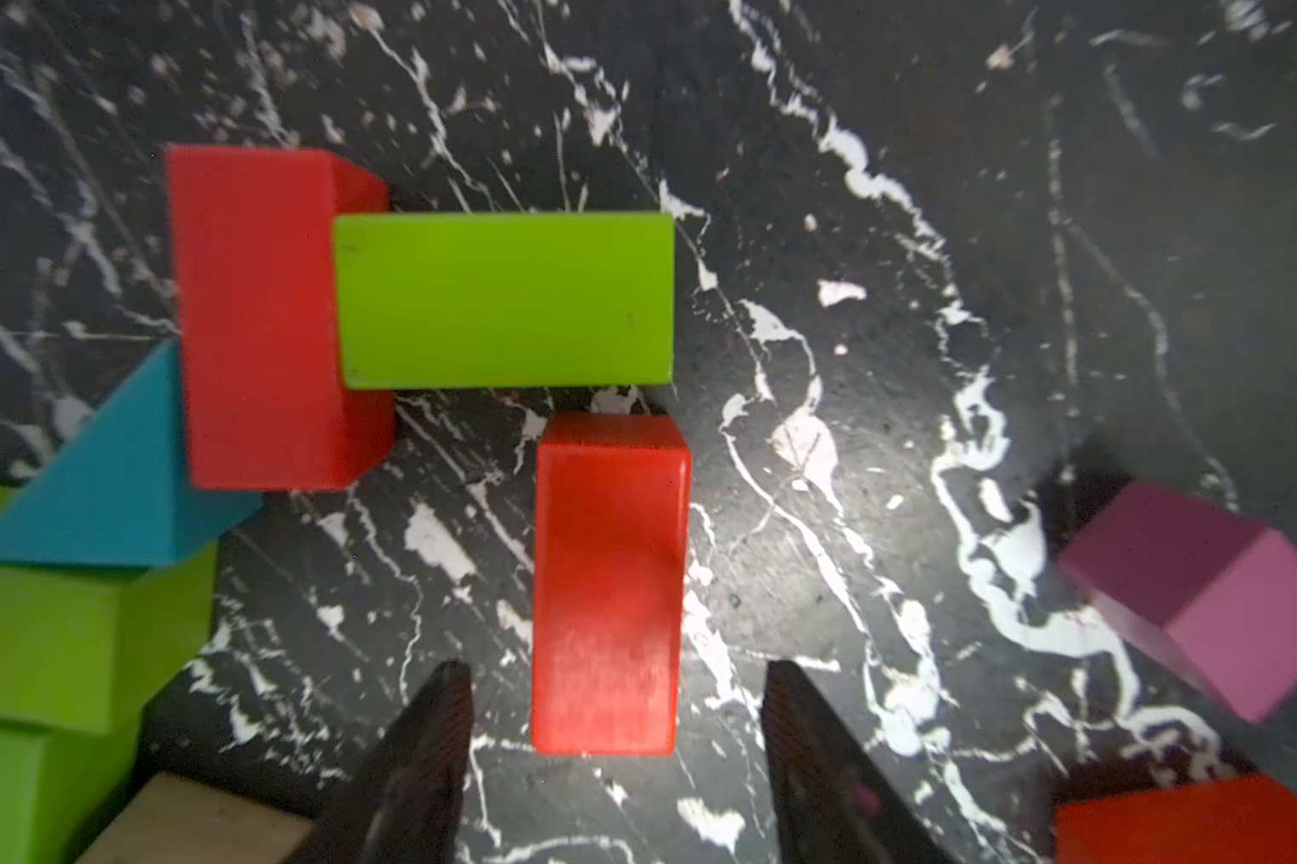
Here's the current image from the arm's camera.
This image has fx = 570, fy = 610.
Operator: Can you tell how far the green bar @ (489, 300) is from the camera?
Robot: ~101 mm.
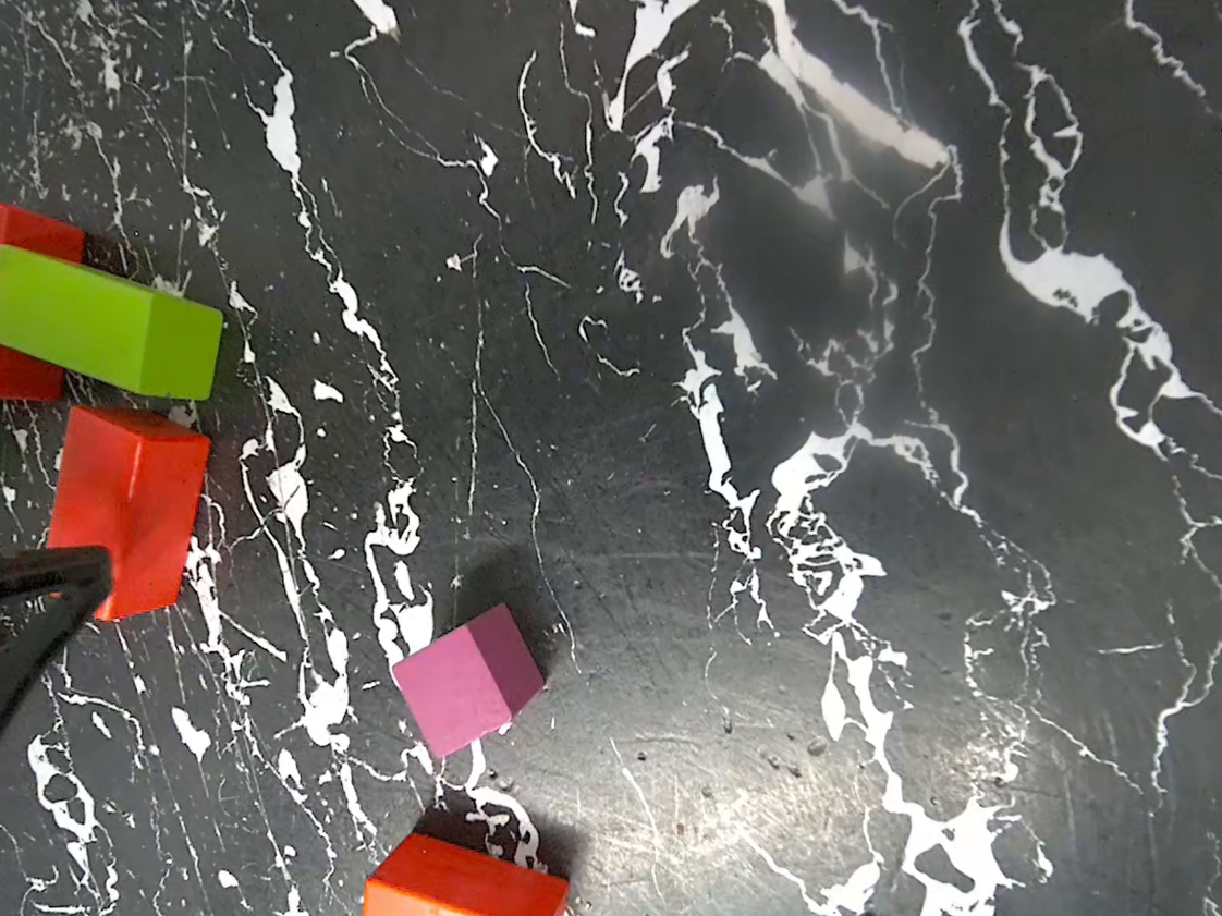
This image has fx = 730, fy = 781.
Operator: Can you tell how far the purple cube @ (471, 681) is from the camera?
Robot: ~213 mm.
